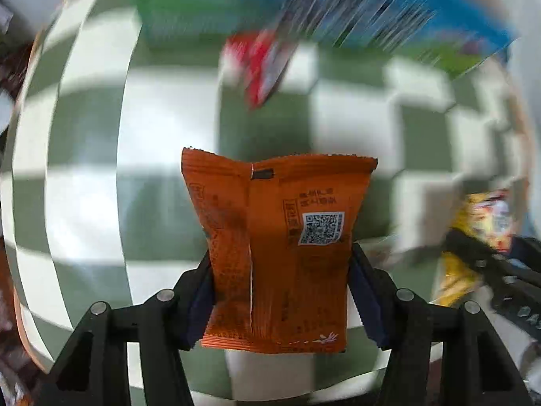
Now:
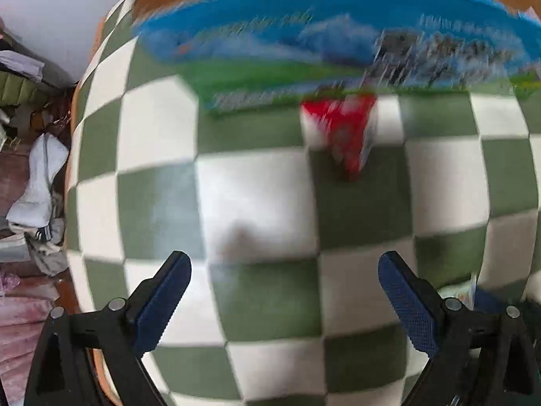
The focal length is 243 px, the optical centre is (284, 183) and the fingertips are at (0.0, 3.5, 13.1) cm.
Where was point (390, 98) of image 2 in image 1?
[309, 46]
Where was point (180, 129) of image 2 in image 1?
[120, 56]
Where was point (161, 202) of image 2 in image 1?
[89, 119]
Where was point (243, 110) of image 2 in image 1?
[175, 43]
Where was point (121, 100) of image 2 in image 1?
[78, 30]
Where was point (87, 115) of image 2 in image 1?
[46, 45]
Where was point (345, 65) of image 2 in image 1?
[262, 1]
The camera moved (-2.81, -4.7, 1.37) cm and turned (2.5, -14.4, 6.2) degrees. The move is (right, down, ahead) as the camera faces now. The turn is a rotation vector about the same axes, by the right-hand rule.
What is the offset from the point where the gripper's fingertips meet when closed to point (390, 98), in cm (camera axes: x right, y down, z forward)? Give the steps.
Same point in image 1: (309, 46)
Lens distortion: too large to triangulate
Estimated depth ≈ 17.0 cm
Right of the camera ≈ 8.3 cm
Down from the camera ≈ -6.6 cm
From the fingertips = (right, down, depth) − fingertips = (8.3, -6.6, 17.0) − (0.0, 3.5, 13.1) = (8.3, -10.1, 3.9) cm
Between the fingers? no
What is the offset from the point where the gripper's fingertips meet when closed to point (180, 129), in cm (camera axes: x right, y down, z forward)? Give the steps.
Same point in image 1: (120, 56)
Lens distortion: too large to triangulate
Estimated depth ≈ 17.3 cm
Right of the camera ≈ -8.0 cm
Down from the camera ≈ -4.1 cm
From the fingertips = (right, down, depth) − fingertips = (-8.0, -4.1, 17.3) − (0.0, 3.5, 13.1) = (-8.0, -7.6, 4.2) cm
Between the fingers? no
